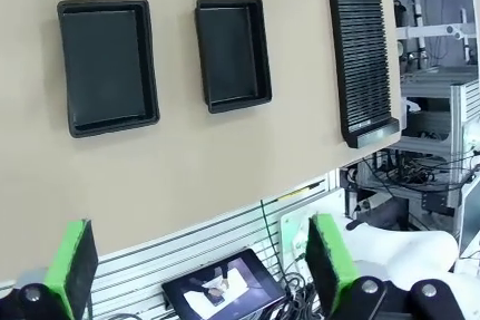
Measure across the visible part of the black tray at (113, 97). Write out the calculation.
Physical size ≈ 18.8 cm
Edge pixels: (102, 0), (115, 130)
Size in the image = √((115 − 102)² + (130 − 0)²) = 131 px
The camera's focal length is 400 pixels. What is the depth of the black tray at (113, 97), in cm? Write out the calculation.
Distance from the camera = focal length × physical size ÷ size in the image = 400 × 18.8 ÷ 131 = 57.4 cm
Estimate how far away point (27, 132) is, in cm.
53.0
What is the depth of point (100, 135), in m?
0.59
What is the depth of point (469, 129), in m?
1.57
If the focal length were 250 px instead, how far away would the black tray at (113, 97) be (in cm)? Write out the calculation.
Distance from the camera = focal length × physical size ÷ size in the image = 250 × 18.8 ÷ 131 = 35.9 cm
